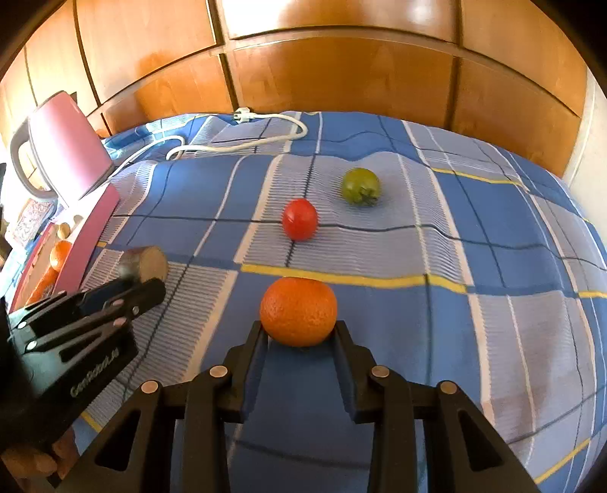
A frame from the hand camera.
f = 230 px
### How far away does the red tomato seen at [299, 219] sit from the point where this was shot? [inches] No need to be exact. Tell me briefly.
Looking through the camera, the red tomato seen at [299, 219] is about 6 in away.

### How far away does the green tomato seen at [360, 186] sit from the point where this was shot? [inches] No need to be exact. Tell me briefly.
Looking through the camera, the green tomato seen at [360, 186] is about 7 in away.

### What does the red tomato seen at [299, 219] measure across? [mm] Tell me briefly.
The red tomato seen at [299, 219] has a width of 25 mm.

